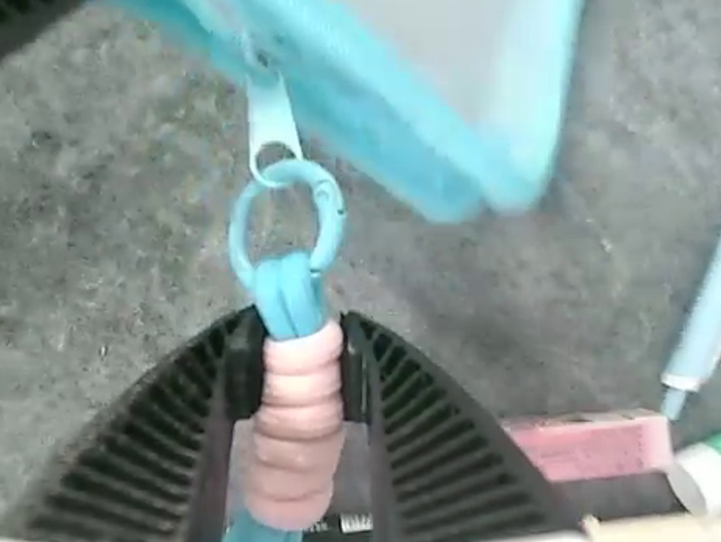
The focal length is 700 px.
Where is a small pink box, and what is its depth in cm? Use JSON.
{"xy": [604, 444], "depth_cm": 21.3}
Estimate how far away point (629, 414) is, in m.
0.221
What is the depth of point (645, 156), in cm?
23.4
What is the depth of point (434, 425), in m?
0.100
